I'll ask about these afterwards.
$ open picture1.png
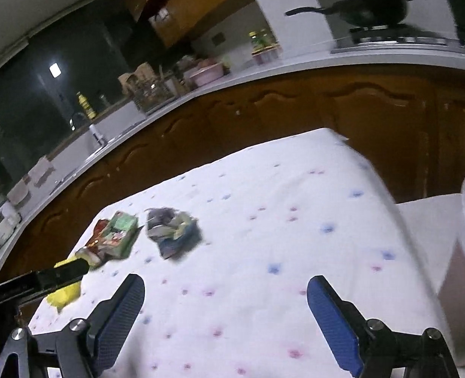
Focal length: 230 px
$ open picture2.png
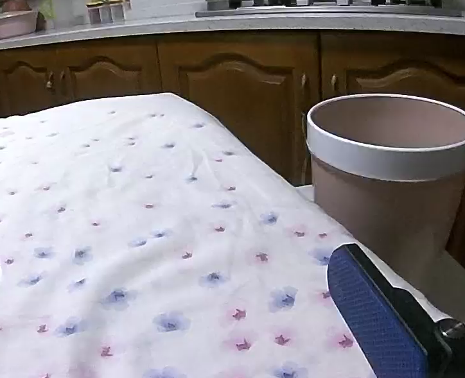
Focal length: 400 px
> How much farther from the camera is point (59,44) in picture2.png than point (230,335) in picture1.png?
102 centimetres
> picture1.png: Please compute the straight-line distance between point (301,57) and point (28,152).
approximately 210 centimetres
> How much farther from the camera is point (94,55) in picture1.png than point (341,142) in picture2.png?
121 centimetres
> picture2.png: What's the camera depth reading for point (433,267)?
approximately 43 centimetres
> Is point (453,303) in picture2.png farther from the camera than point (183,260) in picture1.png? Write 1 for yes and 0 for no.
1
